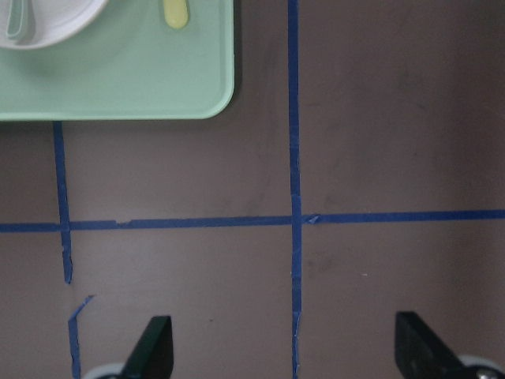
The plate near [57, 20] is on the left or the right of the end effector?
The plate near [57, 20]? left.

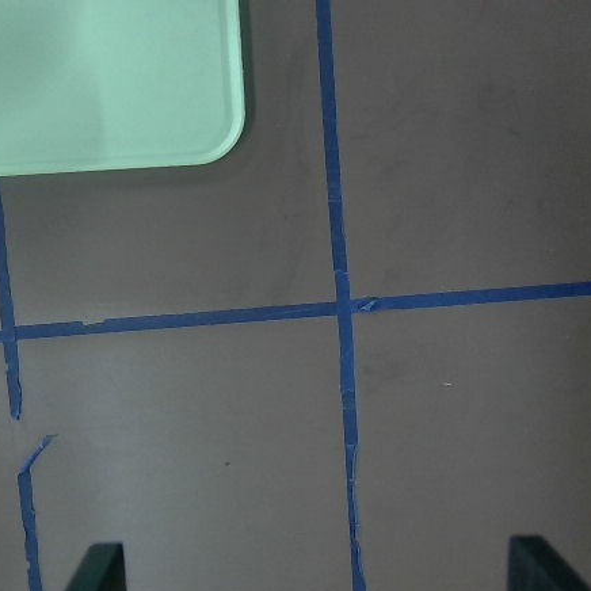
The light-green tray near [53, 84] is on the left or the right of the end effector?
The light-green tray near [53, 84]? left.

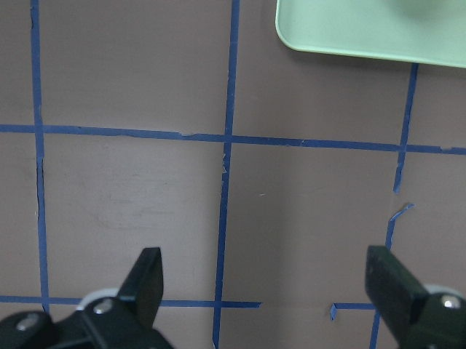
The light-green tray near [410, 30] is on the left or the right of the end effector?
The light-green tray near [410, 30]? right.

